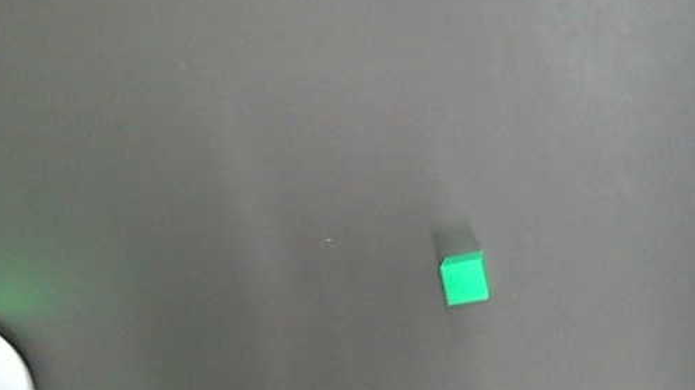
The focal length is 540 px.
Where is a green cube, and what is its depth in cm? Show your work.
Position in the image: (466, 284)
Opposite edges: (460, 255), (468, 302)
Apparent size = √((468 − 460)² + (302 − 255)²) = 48 px
Physical size ≈ 4.0 cm
Depth = focal length × physical size / apparent size = 540 × 4.0 / 48 = 45.0 cm
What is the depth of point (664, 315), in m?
0.47
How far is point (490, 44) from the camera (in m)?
0.45
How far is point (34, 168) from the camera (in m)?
0.55
